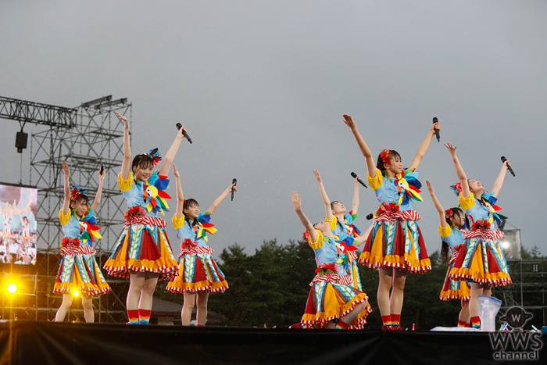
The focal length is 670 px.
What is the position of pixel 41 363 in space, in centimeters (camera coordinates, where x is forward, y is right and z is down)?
(310, -107, 84)

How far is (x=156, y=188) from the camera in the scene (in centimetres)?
615

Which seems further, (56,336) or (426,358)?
(426,358)

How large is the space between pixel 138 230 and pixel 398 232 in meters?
2.29

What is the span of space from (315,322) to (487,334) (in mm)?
1934

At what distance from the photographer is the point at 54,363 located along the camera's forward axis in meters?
3.14

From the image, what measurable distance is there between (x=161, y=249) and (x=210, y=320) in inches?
665

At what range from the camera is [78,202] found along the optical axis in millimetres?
7480

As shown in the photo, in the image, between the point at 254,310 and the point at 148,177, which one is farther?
the point at 254,310

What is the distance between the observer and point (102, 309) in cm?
1905

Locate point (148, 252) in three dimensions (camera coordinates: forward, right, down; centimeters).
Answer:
(580, -108, 61)

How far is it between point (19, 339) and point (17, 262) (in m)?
14.8

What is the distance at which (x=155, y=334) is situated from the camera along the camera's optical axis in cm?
338

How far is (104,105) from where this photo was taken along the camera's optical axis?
63.4 ft

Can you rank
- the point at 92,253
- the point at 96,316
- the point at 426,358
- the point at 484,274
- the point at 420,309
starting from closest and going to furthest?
the point at 426,358, the point at 484,274, the point at 92,253, the point at 96,316, the point at 420,309

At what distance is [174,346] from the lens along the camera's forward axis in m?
3.41

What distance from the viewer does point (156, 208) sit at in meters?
6.12

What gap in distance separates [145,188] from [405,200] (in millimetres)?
2341

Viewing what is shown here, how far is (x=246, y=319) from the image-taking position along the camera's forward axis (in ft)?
71.4

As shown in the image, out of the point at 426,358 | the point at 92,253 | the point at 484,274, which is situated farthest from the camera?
the point at 92,253

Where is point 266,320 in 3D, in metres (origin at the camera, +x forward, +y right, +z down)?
(21.48, -0.24, 4.40)

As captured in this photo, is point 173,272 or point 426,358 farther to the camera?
point 173,272

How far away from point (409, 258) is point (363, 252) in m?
0.40
